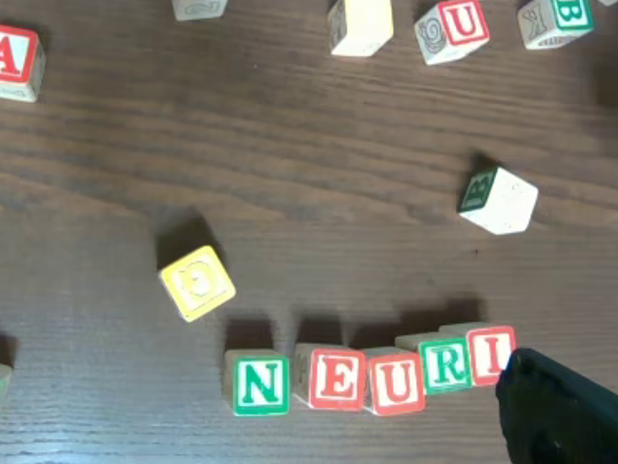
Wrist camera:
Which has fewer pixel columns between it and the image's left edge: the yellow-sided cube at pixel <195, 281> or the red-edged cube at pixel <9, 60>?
the red-edged cube

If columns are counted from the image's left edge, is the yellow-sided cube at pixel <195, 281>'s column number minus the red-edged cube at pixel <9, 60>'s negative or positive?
positive

